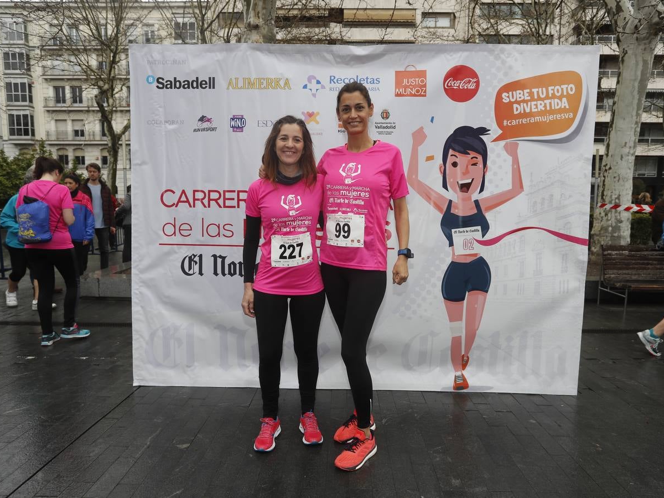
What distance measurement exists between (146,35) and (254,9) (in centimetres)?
3010

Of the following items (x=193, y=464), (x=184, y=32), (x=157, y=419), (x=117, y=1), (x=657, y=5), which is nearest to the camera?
(x=193, y=464)

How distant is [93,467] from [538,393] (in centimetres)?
325

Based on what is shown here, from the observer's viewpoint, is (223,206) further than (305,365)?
Yes

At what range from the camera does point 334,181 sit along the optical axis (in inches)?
116

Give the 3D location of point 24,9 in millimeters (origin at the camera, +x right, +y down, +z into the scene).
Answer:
(-8812, -6871, 13988)

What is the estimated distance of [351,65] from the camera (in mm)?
3734

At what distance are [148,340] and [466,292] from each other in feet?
8.68

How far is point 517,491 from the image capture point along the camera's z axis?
2.58 m

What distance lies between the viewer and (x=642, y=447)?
10.1 ft

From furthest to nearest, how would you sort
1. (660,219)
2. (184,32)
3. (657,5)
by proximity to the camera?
1. (184,32)
2. (660,219)
3. (657,5)

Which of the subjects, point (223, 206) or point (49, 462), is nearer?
point (49, 462)

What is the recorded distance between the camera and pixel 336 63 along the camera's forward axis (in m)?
3.74

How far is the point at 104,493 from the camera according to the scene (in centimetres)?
256

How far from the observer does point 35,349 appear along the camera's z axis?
16.8ft

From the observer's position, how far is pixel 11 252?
22.2 feet

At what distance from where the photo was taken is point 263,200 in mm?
2916

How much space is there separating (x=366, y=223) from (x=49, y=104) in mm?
63846

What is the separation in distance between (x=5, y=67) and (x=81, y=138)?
9.66 m

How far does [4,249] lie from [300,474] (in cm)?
1442

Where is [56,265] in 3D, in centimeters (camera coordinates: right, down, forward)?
(-300, 18, 532)

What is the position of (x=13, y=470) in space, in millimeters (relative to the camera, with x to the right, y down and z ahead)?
(-1813, 1260, 2785)

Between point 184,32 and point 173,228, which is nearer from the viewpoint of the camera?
point 173,228
